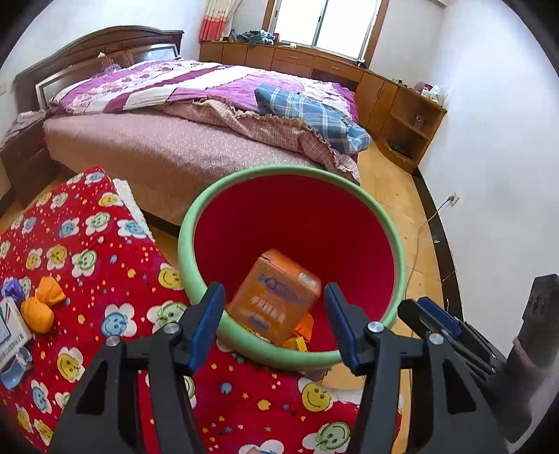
checking depth order, the bed at (157, 147) or the red bin at (289, 170) nearer the camera?

The red bin.

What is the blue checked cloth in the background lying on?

The blue checked cloth is lying on the bed.

What's the length of the vector from the bed at (157, 147) to the flowered red blanket at (104, 244)?

48.1 cm.

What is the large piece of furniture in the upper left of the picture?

It is a bed with a dark wooden headboard.

Pick the farther one: the point at (140, 383) or the flowered red blanket at (104, 244).

The flowered red blanket at (104, 244).

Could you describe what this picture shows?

A black gripper reaches over a round tub with a red inside and a green rim, which holds a brownish-orange box, beside a red flowered cloth in a bedroom with a bed and wooden cabinets.

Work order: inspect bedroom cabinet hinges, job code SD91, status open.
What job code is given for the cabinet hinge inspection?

The job code is SD91.

